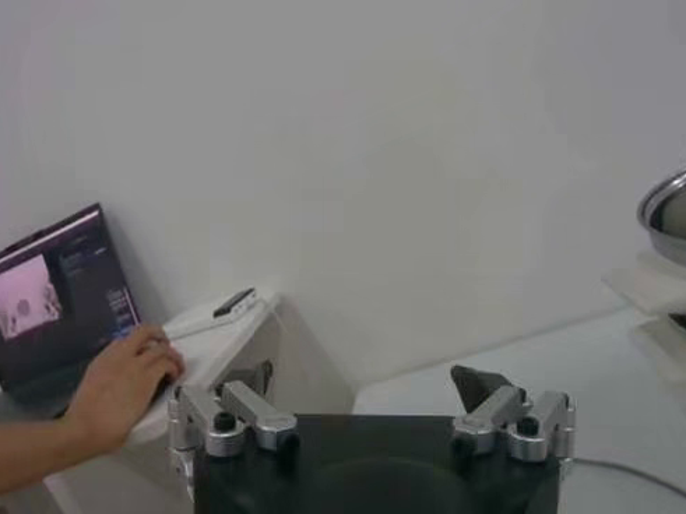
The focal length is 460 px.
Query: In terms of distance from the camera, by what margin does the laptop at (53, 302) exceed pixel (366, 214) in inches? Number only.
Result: 4.4
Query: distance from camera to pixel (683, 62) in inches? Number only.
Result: 21.8
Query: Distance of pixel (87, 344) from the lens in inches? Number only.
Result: 31.3
